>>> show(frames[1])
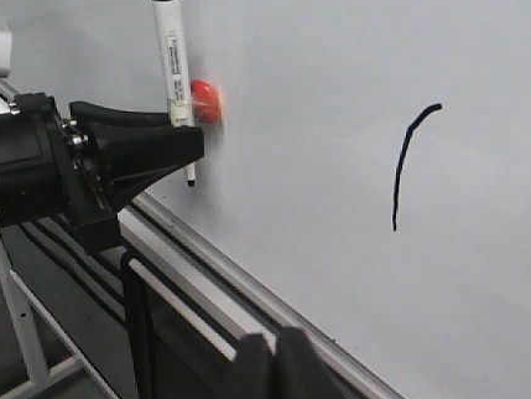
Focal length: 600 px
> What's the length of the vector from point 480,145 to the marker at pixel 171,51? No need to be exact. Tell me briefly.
About 19 cm apart.
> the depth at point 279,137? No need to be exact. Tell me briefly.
Somewhere near 35 cm.
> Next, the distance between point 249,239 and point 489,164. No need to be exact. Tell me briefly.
About 20 cm apart.
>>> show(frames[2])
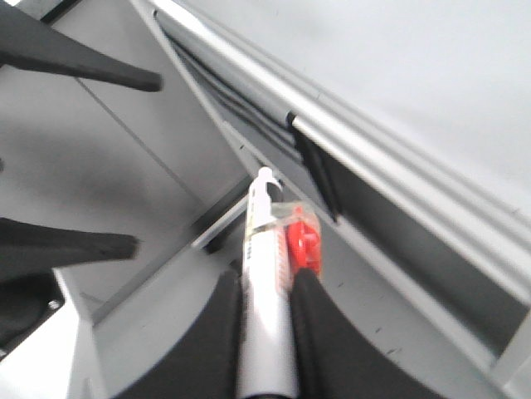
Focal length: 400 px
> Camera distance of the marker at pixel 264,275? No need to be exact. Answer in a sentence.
It's roughly 11 cm from the lens.
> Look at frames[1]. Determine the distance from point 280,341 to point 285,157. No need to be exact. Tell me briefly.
About 25 cm.
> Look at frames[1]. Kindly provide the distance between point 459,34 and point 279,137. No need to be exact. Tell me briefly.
13 cm or so.
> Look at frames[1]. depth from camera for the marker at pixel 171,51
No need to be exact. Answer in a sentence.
The depth is 35 cm.
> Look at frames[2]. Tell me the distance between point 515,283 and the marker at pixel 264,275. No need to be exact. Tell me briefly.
Looks like 28 cm.
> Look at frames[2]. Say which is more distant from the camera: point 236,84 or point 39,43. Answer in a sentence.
Point 236,84 is the farther one.
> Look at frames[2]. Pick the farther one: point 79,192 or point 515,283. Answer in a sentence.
The farther one is point 79,192.
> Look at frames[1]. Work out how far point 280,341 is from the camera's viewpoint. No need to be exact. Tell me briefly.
Roughly 10 cm.
